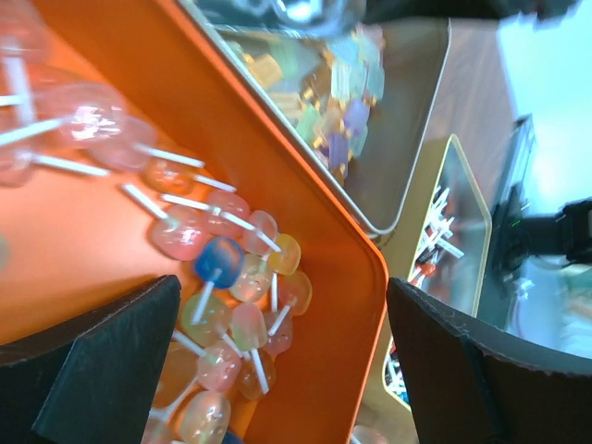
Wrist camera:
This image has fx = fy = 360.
From where this photo was taken, how far away is point [532, 232]?
51.6 centimeters
Depth to point [46, 107], please.
11.4 centimeters
How far away from the viewer does point [565, 257] sit?
49.1 centimeters
Determine the distance from point [565, 257] to point [183, 406].
53.7 centimeters
Determine whether point [424, 173] or point [315, 423] is closer to the camera.
Point [315, 423]
distance camera point [102, 300]
13.0 centimeters
